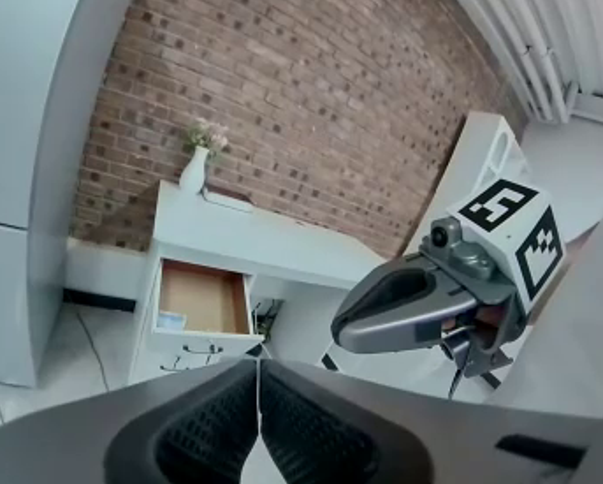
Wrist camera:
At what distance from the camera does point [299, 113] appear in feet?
4.4 ft
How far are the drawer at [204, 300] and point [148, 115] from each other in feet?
2.9 ft
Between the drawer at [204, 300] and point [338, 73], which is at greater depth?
point [338, 73]
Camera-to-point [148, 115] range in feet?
3.3 ft
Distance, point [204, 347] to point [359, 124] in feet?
4.8 ft
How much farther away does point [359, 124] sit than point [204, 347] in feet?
2.7 ft
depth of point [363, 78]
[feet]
4.7 ft
